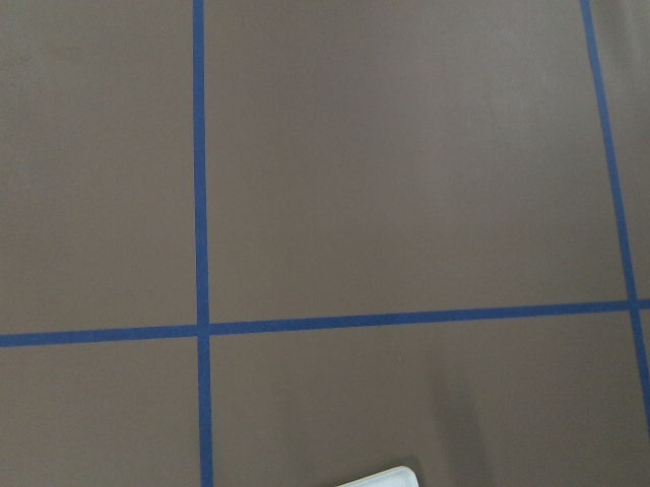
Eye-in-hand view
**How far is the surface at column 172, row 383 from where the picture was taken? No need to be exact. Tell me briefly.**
The surface at column 172, row 383 has a depth from the camera of 39 centimeters.

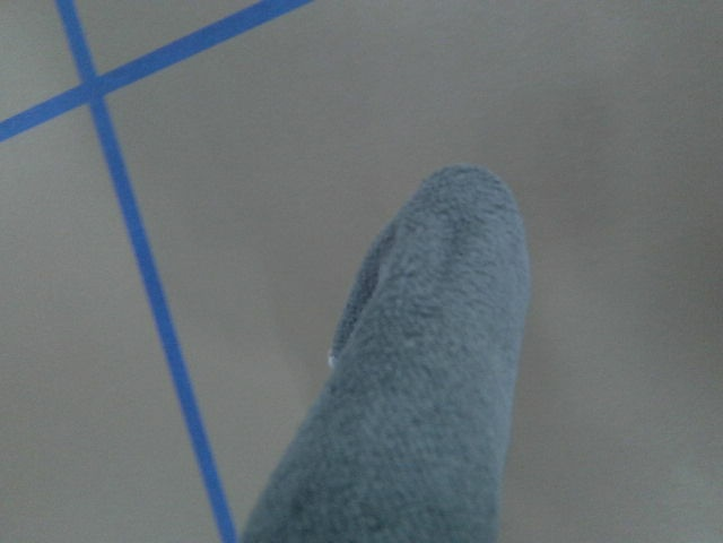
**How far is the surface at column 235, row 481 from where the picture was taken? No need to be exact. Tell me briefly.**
The surface at column 235, row 481 has a depth from the camera of 28 centimeters.

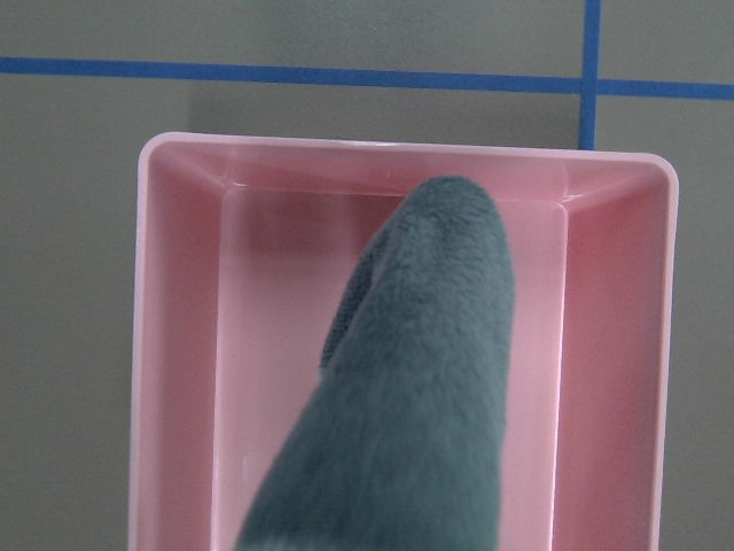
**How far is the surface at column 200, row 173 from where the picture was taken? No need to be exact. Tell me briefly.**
The surface at column 200, row 173 has a depth from the camera of 29 centimeters.

